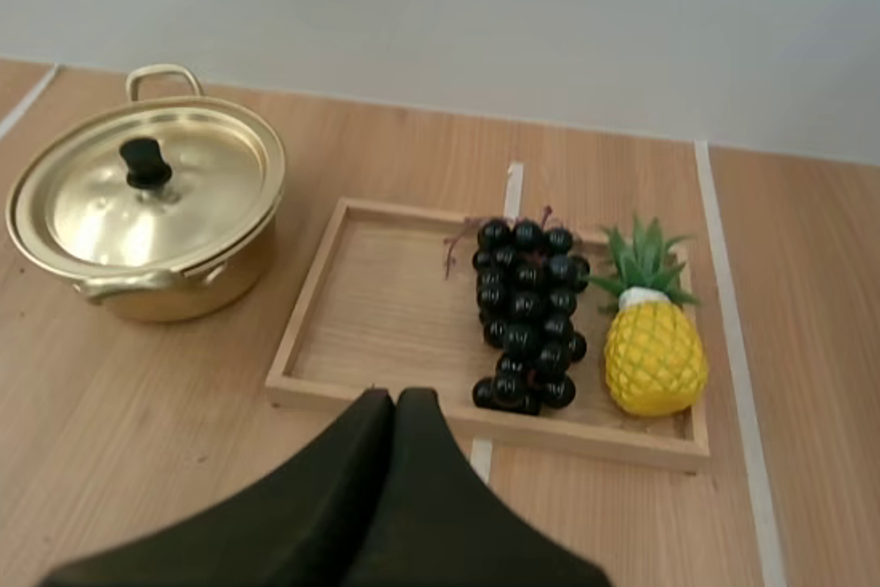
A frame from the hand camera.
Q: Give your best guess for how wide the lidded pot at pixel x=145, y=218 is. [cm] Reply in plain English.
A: About 16.8 centimeters across.
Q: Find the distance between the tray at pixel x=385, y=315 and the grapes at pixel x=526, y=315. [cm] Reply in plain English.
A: Around 10.4 centimeters, point to point.
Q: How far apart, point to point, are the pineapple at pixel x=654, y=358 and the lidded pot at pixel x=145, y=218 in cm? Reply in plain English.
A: Looks like 31.3 centimeters.
